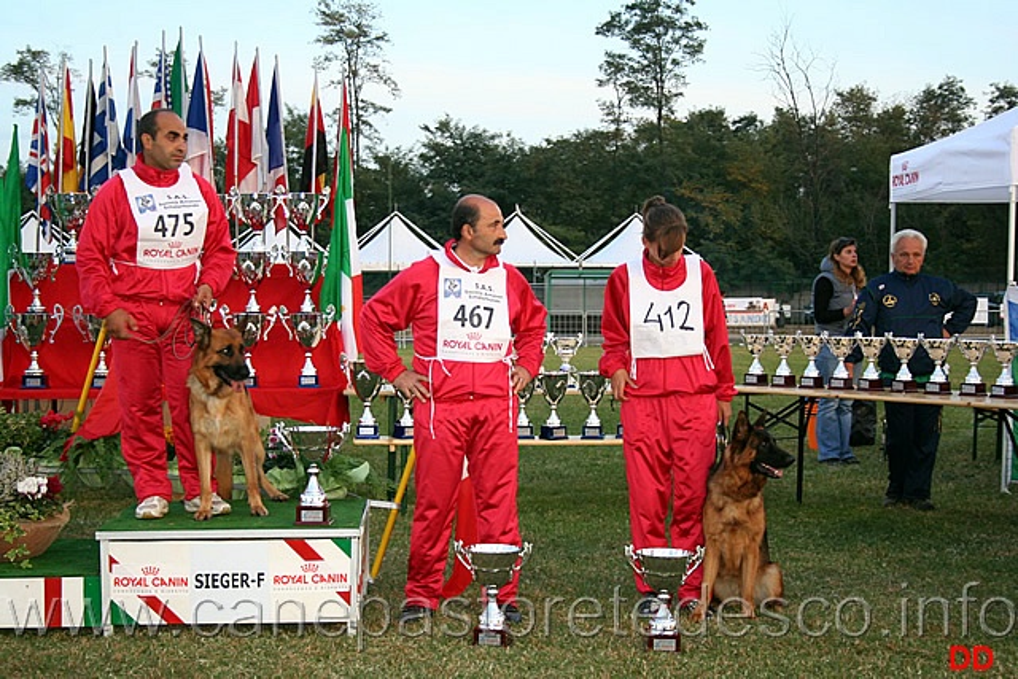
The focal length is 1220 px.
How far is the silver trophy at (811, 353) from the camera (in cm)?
798.0
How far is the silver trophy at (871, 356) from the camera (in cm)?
758.6
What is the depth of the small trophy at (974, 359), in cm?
720.7
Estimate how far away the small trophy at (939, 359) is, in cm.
728.5
